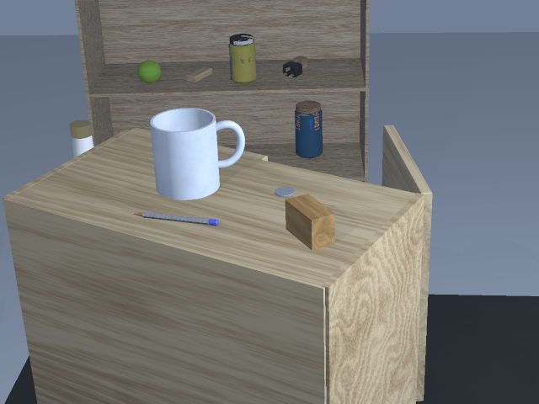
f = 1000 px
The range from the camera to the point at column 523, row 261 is 339.6 cm.
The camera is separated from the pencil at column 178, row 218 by 112.7 cm.
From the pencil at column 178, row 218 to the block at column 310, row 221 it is 16.5 cm.
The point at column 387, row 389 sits 120.1 cm from the camera.
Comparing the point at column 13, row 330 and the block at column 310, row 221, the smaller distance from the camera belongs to the block at column 310, row 221.
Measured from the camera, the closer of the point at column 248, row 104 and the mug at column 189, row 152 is the mug at column 189, row 152.
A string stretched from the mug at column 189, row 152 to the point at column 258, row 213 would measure 10.6 cm.
